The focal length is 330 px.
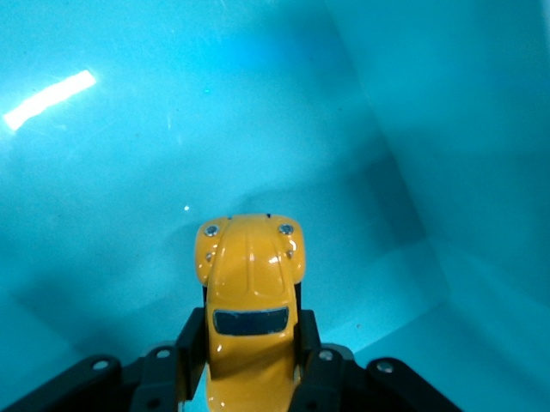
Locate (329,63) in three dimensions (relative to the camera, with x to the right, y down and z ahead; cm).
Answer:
(2.6, -7.1, 16.3)

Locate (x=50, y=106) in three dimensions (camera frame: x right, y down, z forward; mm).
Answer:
(-103, -46, 150)

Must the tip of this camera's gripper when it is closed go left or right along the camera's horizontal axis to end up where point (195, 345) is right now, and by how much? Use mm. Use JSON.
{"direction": "left", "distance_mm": 22}

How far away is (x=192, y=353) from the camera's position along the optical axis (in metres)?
0.13

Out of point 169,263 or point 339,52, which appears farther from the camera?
point 169,263

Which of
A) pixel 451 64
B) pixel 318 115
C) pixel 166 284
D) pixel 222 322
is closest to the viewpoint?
pixel 451 64

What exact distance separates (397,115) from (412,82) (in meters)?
0.03

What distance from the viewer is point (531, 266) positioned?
0.13 meters

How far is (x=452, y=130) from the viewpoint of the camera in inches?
4.87

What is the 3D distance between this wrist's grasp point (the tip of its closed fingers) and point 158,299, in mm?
67

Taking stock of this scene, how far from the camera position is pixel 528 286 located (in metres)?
0.14

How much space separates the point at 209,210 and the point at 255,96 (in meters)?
0.07

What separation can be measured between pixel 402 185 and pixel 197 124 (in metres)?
0.12

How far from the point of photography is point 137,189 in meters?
0.17

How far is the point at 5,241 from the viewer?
0.552 ft

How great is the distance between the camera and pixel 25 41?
0.14m

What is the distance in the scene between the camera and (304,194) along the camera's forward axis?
186mm

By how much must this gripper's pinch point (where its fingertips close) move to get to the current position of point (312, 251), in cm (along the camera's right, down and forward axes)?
(3.2, -3.3, 3.7)

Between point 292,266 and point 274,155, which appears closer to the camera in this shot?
point 292,266

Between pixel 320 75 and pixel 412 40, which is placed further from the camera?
pixel 320 75

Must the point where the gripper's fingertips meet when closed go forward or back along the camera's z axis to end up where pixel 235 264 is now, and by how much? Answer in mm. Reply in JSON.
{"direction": "back", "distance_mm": 31}

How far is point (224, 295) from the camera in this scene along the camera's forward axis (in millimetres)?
131

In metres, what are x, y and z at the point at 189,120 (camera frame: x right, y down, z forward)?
(-0.043, -0.042, 0.162)

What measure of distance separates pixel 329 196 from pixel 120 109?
11.6cm

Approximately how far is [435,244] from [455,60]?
0.424 feet

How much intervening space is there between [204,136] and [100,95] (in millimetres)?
50

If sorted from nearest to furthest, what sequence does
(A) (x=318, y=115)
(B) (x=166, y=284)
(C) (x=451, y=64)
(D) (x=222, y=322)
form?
(C) (x=451, y=64) → (D) (x=222, y=322) → (A) (x=318, y=115) → (B) (x=166, y=284)
